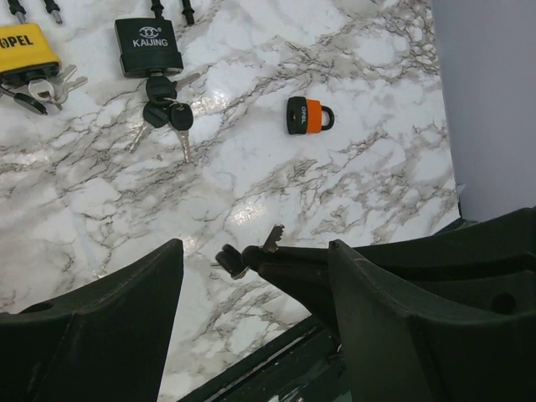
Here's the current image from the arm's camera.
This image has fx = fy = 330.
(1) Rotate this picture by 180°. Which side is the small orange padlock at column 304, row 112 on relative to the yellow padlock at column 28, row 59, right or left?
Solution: left
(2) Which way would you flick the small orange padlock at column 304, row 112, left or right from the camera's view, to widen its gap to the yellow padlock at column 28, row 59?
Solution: right
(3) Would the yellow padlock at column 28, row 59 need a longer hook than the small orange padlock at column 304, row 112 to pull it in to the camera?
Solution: no
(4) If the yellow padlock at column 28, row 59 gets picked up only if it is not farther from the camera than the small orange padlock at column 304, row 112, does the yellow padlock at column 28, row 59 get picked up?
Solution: yes
